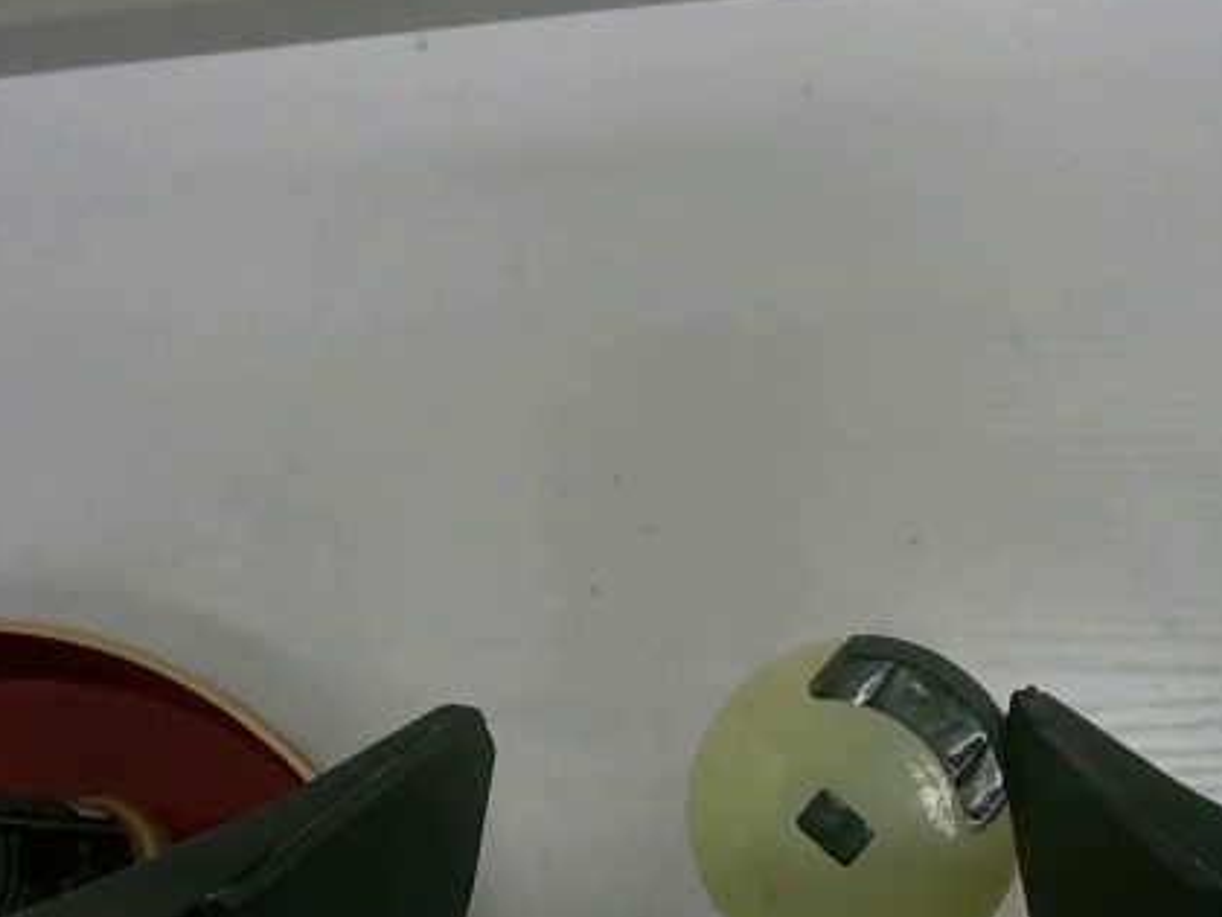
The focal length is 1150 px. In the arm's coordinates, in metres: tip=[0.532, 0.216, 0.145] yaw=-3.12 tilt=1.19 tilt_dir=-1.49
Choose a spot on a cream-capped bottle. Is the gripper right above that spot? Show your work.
Cream-capped bottle: pixel (836, 816)
Going straight down, the gripper lands at: (756, 739)
Offset right in the image ≈ 0.011 m
Offset up in the image ≈ -0.011 m
Image right, in the arm's axes = (cos(yaw), sin(yaw)) = (cos(-3.12), sin(-3.12)) = (-1.000, -0.022)
Image up, in the arm's axes = (-sin(yaw), cos(yaw)) = (0.022, -1.000)
Move = offset right × image right + offset up × image up = 0.011 × (-1.000, -0.022) + (-0.011) × (0.022, -1.000) = (-0.011, 0.011) m
New position = tip + move = (0.532, 0.216) + (-0.011, 0.011) = (0.521, 0.227) m
Distance to move = √((-0.011)² + 0.011²) = 0.016 m
Lined up (within 0.02 m)? 0.016 < 0.02, so yes
